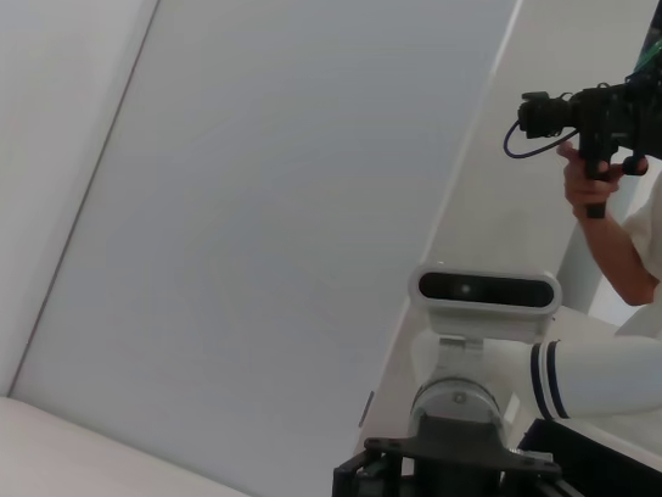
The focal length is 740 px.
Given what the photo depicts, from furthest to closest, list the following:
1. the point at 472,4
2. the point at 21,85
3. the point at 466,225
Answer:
1. the point at 466,225
2. the point at 472,4
3. the point at 21,85

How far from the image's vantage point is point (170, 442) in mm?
844

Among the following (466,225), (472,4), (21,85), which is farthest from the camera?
(466,225)

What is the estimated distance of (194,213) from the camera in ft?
2.785

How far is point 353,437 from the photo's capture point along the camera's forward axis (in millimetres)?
832

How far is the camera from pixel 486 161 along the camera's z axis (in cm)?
192.5

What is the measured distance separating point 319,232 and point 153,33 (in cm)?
29.7

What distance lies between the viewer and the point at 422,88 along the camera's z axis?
0.831 m

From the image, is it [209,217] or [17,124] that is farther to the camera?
[209,217]

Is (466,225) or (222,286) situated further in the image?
(466,225)

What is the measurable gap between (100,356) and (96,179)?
0.203 meters

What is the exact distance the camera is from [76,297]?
0.858 meters

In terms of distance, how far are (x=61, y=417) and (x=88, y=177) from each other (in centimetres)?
27.6

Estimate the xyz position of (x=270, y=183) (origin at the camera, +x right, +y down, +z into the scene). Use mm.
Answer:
(-69, -74, 842)

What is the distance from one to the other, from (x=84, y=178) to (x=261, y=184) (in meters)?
0.199

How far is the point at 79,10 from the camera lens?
2.356ft

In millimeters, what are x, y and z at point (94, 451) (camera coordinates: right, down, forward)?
(-250, 215, 790)

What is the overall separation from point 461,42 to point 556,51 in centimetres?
120.2

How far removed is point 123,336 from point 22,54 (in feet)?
1.103

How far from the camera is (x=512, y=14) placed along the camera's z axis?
832 millimetres

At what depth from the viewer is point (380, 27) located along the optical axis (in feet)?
2.745

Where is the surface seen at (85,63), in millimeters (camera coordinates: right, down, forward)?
(-250, -188, 761)
